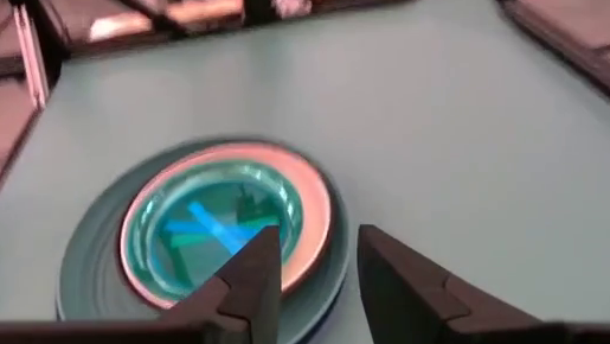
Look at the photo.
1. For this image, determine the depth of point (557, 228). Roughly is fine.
13 inches
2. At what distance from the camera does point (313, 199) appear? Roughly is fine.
13 inches
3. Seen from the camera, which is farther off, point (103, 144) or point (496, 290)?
Point (103, 144)
